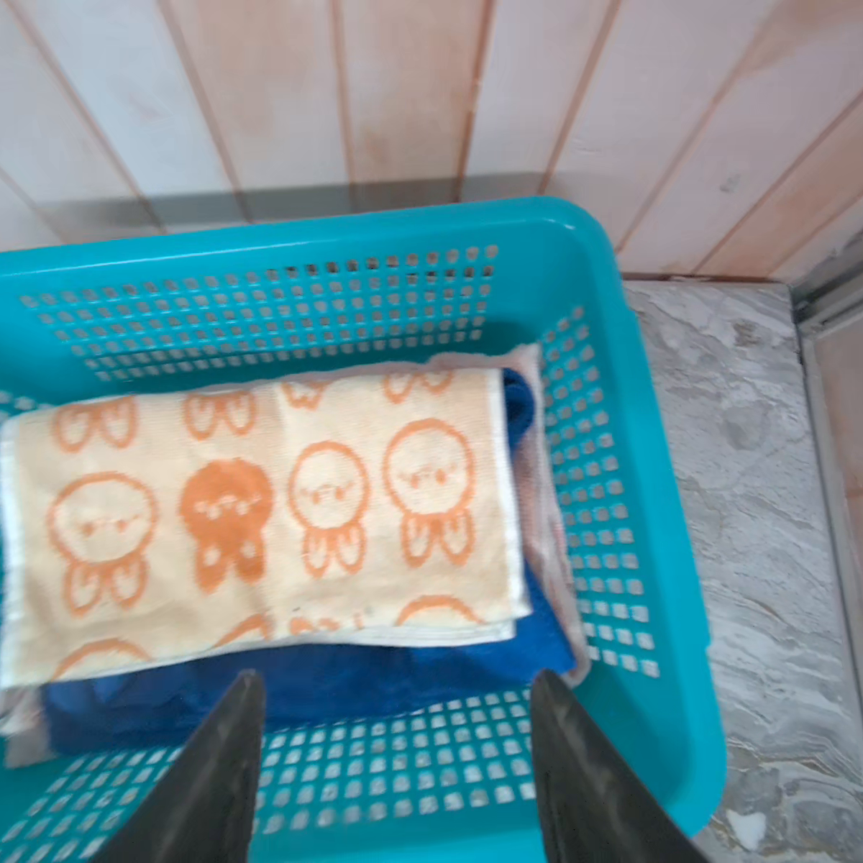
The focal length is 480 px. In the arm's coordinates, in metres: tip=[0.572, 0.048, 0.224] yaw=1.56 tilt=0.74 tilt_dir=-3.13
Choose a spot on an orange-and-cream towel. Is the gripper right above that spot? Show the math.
Orange-and-cream towel: at (261, 515)
Spot straight below the gripper: (398, 622)
Gap right in the image ≈ -0.076 m
Gap up in the image ≈ 0.050 m
Image right, in the arm's axes = (cos(yaw), sin(yaw)) = (cos(1.56), sin(1.56)) = (0.011, 1.000)
Image up, in the arm's axes = (-sin(yaw), cos(yaw)) = (-1.000, 0.011)
Move = gap right * image right + gap up * image up = -0.076 * (0.011, 1.000) + 0.050 * (-1.000, 0.011) = (-0.051, -0.075) m
Goal = tip + move = (0.572, 0.048) + (-0.051, -0.075) = (0.521, -0.027) m
Length of the move = sqrt((-0.051)^2 + (-0.075)^2) = 0.091 m
Lined up (within 0.02 m)? 0.091 >= 0.02, so no
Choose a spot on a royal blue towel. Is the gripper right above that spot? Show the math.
Royal blue towel: at (306, 695)
Spot straight below the gripper: (398, 622)
Gap right in the image ≈ -0.050 m
Gap up in the image ≈ -0.038 m
Image right, in the arm's axes = (cos(yaw), sin(yaw)) = (cos(1.56), sin(1.56)) = (0.011, 1.000)
Image up, in the arm's axes = (-sin(yaw), cos(yaw)) = (-1.000, 0.011)
Move = gap right * image right + gap up * image up = -0.050 * (0.011, 1.000) + (-0.038) * (-1.000, 0.011) = (0.037, -0.050) m
Goal = tip + move = (0.572, 0.048) + (0.037, -0.050) = (0.609, -0.002) m
Length of the move = sqrt(0.037^2 + (-0.050)^2) = 0.062 m
Lined up (within 0.02 m)? 0.062 >= 0.02, so no
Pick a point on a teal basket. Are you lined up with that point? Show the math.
Teal basket: at (265, 247)
Spot straight below the gripper: (398, 622)
Gap right in the image ≈ -0.063 m
Gap up in the image ≈ 0.165 m
Image right, in the arm's axes = (cos(yaw), sin(yaw)) = (cos(1.56), sin(1.56)) = (0.011, 1.000)
Image up, in the arm's axes = (-sin(yaw), cos(yaw)) = (-1.000, 0.011)
Move = gap right * image right + gap up * image up = -0.063 * (0.011, 1.000) + 0.165 * (-1.000, 0.011) = (-0.166, -0.061) m
Goal = tip + move = (0.572, 0.048) + (-0.166, -0.061) = (0.406, -0.013) m
Length of the move = sqrt((-0.166)^2 + (-0.061)^2) = 0.177 m
Lined up (within 0.02 m)? 0.177 >= 0.02, so no
